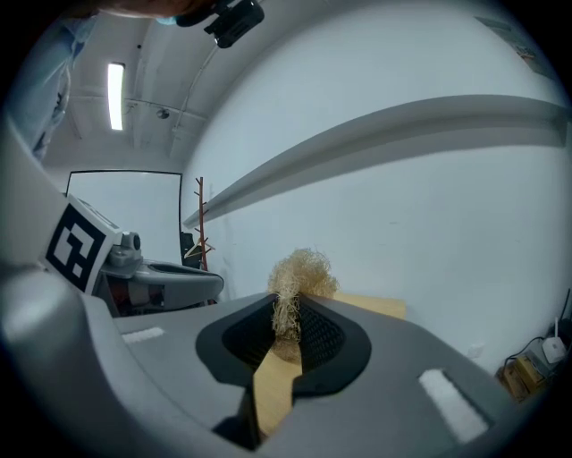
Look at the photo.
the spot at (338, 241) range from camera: 24.2 in
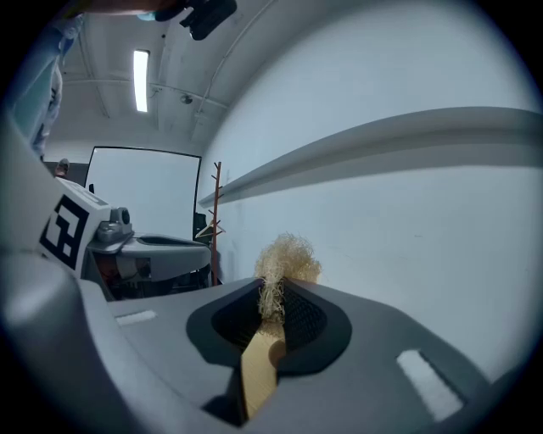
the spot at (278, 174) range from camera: 35.6 in
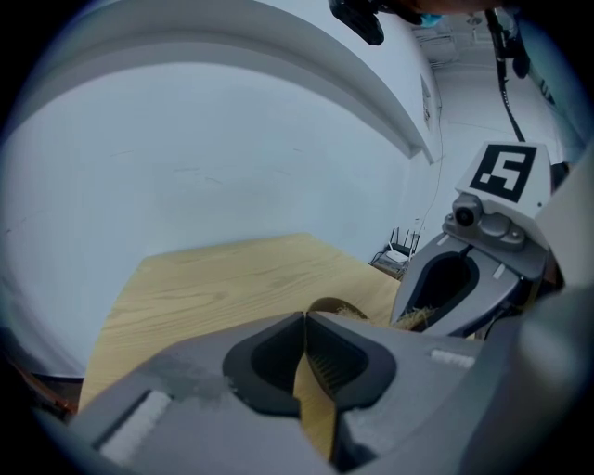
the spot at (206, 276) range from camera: 10.6 in
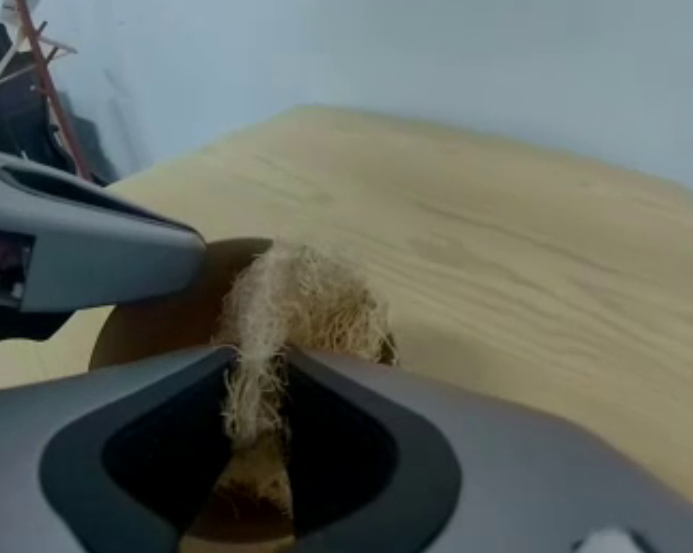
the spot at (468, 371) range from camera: 7.3 in
